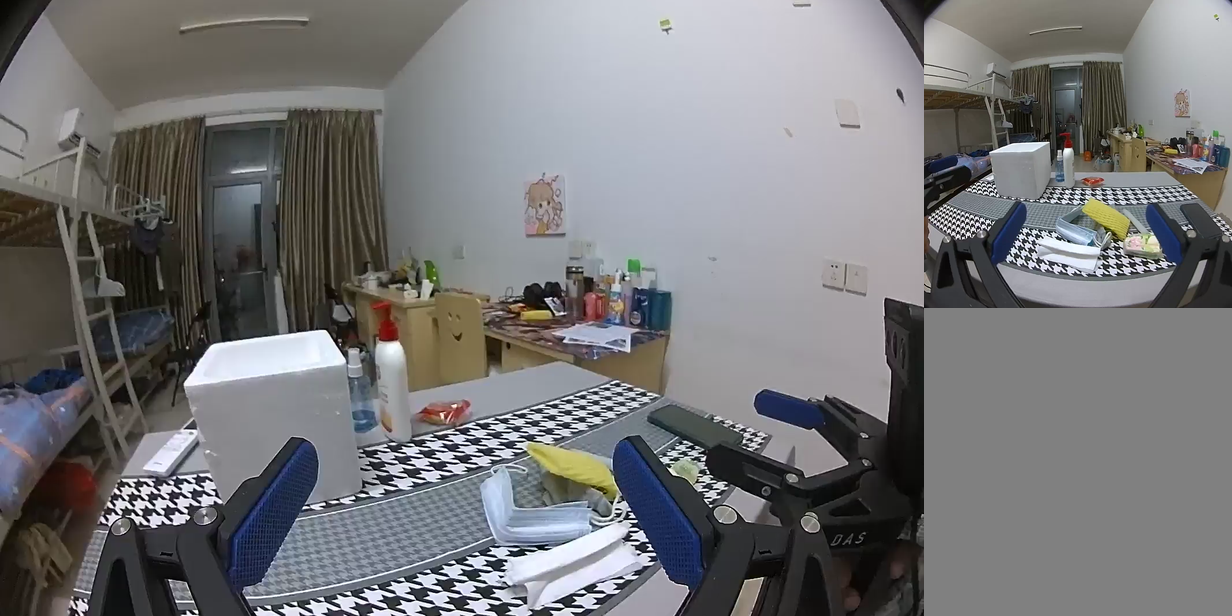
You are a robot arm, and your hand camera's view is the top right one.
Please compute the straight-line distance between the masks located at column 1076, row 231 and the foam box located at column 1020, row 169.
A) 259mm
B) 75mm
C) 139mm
A)
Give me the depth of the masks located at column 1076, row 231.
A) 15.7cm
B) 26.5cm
B)
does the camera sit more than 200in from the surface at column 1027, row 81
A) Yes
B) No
B)
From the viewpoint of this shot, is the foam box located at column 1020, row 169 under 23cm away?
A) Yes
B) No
B)
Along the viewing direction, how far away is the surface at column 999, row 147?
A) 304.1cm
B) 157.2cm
A)
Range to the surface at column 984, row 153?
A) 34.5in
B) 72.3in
B)
